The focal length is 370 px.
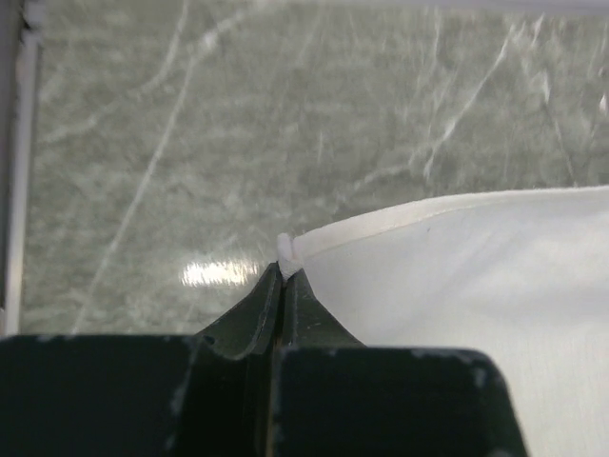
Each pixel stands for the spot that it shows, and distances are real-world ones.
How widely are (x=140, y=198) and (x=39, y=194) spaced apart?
77mm

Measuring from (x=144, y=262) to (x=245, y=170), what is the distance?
0.351 ft

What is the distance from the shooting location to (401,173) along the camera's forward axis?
12.55 inches

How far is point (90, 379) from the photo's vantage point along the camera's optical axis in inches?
1.25

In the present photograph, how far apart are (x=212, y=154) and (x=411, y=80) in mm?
188

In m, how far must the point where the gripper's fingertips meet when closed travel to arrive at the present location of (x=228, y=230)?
0.16

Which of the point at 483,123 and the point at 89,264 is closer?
the point at 89,264

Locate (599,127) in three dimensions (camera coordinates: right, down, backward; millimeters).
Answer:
(278, -98, -346)

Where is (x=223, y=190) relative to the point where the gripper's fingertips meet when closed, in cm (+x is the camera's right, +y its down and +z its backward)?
(-5.9, -5.0, -15.2)

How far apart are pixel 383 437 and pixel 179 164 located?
30.0 cm

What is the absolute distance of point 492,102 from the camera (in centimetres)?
33.8

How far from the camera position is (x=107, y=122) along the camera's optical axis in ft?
0.98

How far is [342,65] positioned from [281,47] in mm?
55

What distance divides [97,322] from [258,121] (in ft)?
0.66

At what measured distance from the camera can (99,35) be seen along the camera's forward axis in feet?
1.01

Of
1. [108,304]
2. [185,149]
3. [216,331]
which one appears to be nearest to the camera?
[216,331]

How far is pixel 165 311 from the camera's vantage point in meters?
0.28

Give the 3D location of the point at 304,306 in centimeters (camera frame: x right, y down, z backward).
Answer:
(0.0, 2.0, -10.1)

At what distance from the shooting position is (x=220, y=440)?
0.05 metres

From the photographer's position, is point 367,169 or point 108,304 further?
point 367,169

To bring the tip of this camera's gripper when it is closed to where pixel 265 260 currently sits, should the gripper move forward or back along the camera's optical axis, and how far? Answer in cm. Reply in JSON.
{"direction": "forward", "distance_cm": 14.8}

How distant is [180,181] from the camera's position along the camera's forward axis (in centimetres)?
29.9

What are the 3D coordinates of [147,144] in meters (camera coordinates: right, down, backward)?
(-0.126, -0.070, -0.300)

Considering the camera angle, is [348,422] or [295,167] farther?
[295,167]

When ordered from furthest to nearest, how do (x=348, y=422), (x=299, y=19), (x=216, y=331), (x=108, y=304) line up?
1. (x=299, y=19)
2. (x=108, y=304)
3. (x=216, y=331)
4. (x=348, y=422)

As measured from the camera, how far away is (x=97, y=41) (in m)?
0.31

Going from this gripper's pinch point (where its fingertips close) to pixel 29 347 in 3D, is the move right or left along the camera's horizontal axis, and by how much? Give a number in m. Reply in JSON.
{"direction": "left", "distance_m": 0.019}
